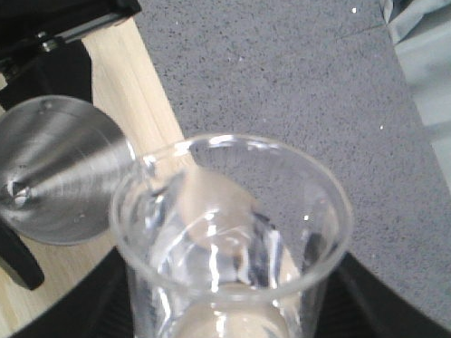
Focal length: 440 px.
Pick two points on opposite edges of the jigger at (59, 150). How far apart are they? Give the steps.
Real span ≈ 4.4 cm
Endpoints: (26, 236), (79, 99)
Apparent span = sqrt((79 - 26)^2 + (236 - 99)^2) = 147 px
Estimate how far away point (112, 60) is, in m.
0.30
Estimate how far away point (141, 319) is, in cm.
10.5
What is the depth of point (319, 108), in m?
0.44
